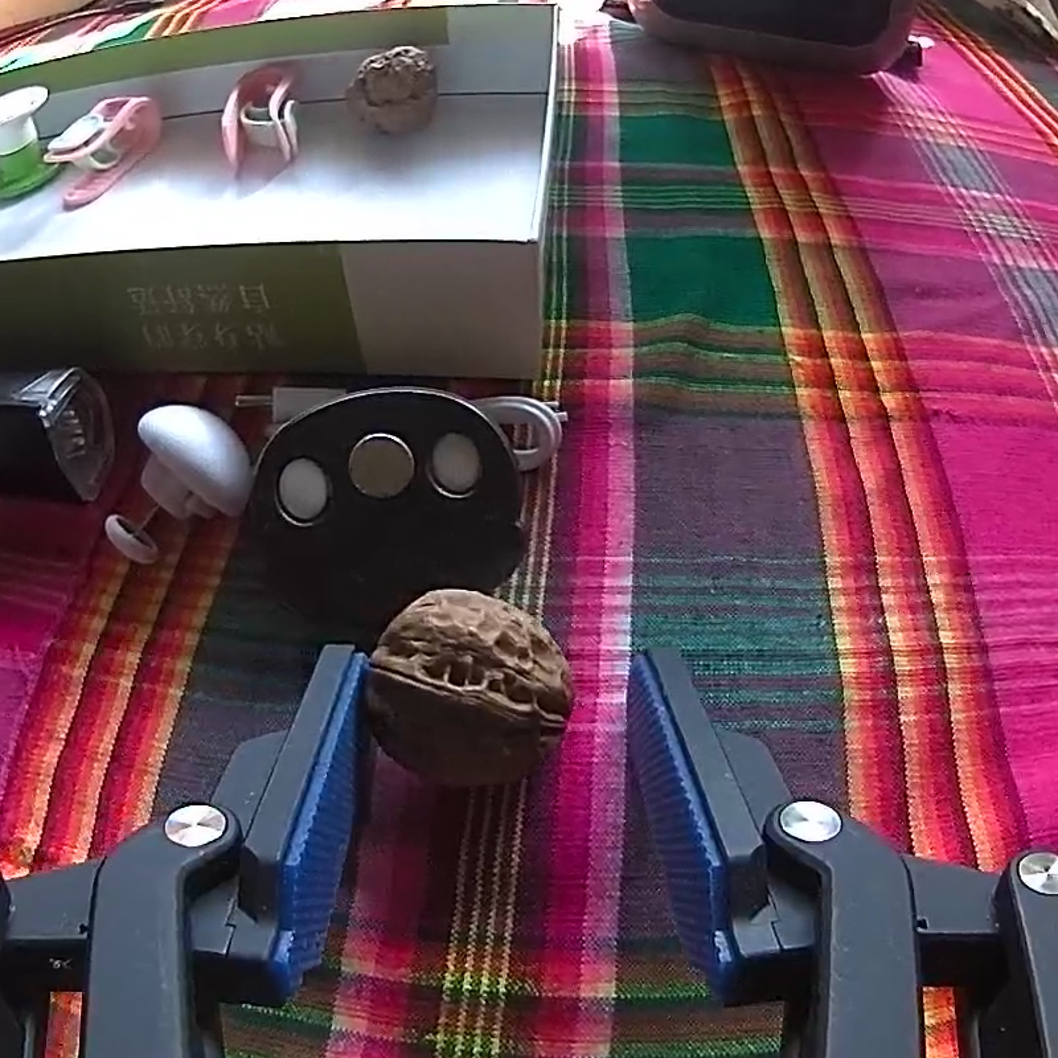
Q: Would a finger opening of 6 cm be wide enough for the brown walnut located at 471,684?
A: Yep.
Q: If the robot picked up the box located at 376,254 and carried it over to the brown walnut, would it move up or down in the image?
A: down
